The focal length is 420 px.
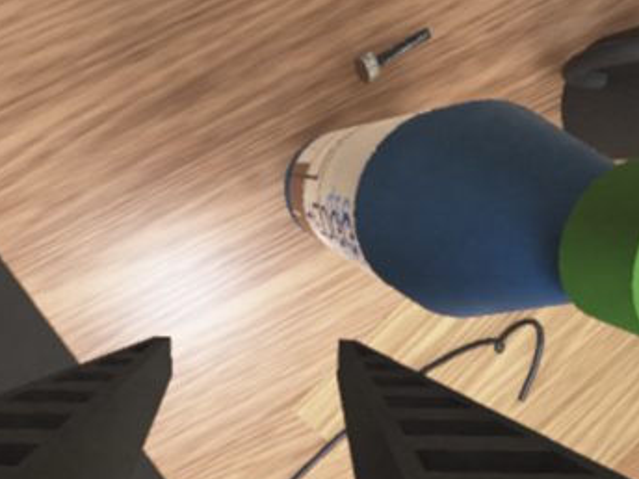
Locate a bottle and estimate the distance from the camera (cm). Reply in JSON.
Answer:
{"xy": [528, 218], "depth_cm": 8.4}

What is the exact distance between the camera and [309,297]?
0.246m

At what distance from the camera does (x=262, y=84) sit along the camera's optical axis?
218mm

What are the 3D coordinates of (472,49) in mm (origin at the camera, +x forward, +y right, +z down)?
(247, 84, -106)

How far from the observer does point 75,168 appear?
19.9 cm

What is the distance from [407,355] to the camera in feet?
0.889

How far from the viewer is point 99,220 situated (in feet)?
0.675

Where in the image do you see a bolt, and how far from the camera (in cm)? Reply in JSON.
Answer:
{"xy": [383, 58], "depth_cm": 22.3}

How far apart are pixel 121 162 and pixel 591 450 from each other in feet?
1.279

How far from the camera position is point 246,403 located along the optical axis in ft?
0.808

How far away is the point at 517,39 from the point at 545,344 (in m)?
0.197

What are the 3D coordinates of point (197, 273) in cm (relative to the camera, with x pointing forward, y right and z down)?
(22.5, -6.8, 1.9)

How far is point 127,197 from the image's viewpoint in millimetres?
208

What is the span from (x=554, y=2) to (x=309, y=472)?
0.319m

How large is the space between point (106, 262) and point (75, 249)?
1.6cm

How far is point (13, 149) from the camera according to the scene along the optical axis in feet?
0.623
